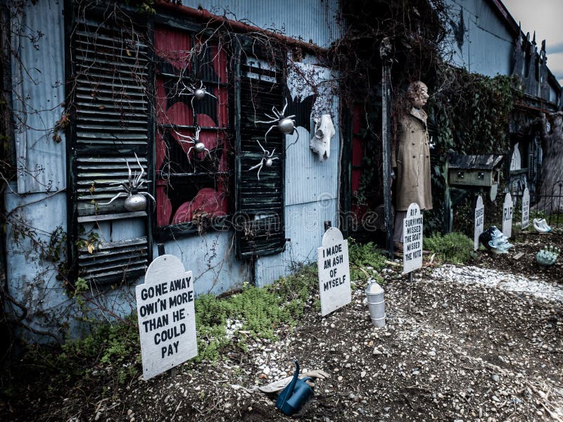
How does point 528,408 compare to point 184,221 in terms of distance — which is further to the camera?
point 184,221

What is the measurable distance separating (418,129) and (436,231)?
2.24m

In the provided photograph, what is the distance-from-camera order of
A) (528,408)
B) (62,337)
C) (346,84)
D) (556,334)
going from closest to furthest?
(528,408)
(62,337)
(556,334)
(346,84)

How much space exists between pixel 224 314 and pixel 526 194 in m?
7.36

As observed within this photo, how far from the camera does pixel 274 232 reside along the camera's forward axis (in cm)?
508

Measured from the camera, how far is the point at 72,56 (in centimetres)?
327

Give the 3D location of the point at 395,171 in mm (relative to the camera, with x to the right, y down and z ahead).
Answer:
(1884, -647, 6539)

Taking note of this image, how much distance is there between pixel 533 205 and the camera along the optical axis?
42.2ft

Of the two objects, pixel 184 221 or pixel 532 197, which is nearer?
pixel 184 221

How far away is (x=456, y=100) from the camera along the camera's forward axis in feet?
28.2

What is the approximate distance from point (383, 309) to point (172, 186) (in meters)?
2.47

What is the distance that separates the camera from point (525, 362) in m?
3.55

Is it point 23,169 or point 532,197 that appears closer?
point 23,169

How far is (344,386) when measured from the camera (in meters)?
3.04

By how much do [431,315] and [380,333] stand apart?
98cm

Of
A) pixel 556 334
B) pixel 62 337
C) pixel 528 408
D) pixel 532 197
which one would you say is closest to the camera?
pixel 528 408

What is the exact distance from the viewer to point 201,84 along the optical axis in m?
4.28

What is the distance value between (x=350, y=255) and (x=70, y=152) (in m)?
4.02

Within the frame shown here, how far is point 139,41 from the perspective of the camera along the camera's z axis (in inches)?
144

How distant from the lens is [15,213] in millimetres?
3111

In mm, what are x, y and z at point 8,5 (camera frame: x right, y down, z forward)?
(-2047, -1536, 2953)

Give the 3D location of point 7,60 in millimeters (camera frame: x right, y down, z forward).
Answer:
(-2067, -1138, 2975)

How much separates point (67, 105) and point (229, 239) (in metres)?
2.19
